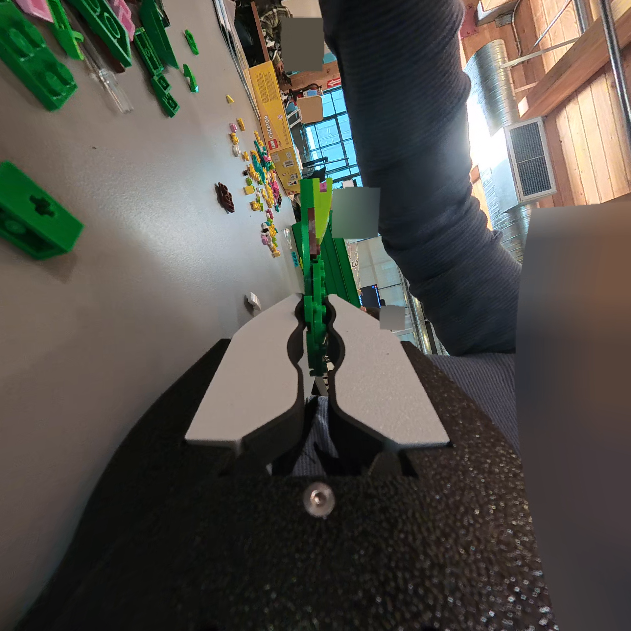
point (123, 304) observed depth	8.2 centimeters
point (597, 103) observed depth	234.9 centimeters
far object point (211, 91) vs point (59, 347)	point (211, 91)
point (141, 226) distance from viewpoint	10.0 centimeters
